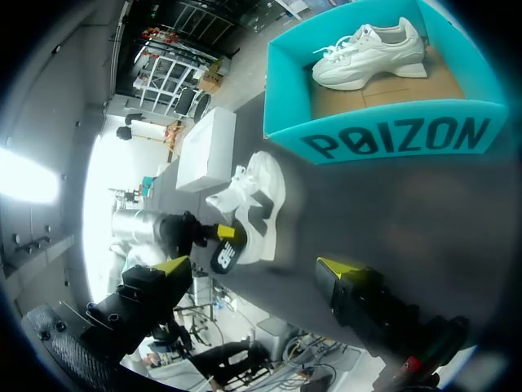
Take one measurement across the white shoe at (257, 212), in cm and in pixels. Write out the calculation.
True size ≈ 21.2 cm
Edges: (236, 171), (275, 247)
Size in the image = sqrt((275 - 236)^2 + (247 - 171)^2) = 85 px
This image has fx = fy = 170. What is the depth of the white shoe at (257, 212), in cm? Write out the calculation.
Depth = focal length * true size / size in the image = 170 * 21.2 / 85 = 42.4 cm
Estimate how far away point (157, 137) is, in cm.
413.2
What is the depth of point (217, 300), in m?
1.968
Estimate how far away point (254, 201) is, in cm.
39.0
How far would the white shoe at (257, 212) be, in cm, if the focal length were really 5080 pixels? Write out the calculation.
Depth = focal length * true size / size in the image = 5080 * 21.2 / 85 = 1267.0 cm
